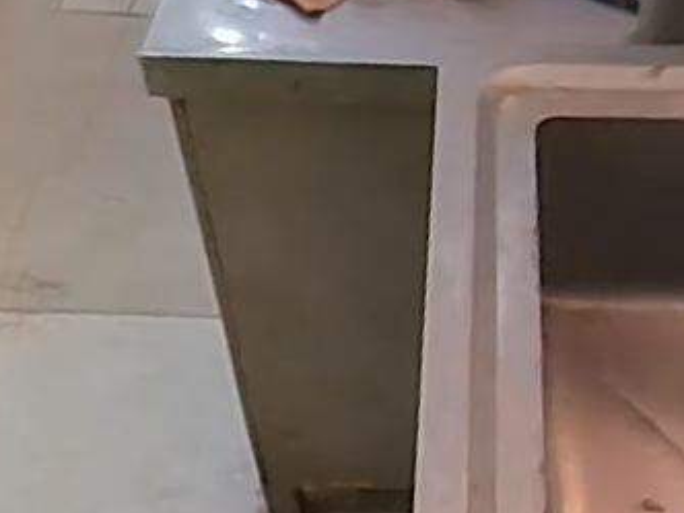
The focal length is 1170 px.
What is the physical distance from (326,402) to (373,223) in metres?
0.45

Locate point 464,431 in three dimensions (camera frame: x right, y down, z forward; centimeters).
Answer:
(6.7, 9.4, 63.4)

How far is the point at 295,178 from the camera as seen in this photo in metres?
1.01

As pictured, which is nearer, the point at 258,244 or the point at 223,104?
the point at 223,104

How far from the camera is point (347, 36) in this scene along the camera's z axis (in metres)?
0.95

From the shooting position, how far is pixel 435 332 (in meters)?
0.68

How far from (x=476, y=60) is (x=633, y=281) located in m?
0.23

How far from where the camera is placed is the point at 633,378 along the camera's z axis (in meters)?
0.89

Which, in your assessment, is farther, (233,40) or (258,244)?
(258,244)

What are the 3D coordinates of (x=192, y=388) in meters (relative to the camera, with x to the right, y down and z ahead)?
(-0.182, 0.164, 1.543)

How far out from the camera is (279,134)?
0.99 meters

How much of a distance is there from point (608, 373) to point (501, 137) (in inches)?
8.82

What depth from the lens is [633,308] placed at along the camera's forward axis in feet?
2.93

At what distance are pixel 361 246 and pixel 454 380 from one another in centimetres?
39.3

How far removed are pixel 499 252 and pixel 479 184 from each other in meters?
0.06

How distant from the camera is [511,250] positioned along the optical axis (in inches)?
28.67

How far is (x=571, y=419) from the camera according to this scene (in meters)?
0.90

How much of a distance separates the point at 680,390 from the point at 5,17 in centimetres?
173.2

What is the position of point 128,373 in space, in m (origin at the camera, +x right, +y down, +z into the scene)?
(-0.258, 0.143, 1.531)

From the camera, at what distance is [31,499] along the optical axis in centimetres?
143.0
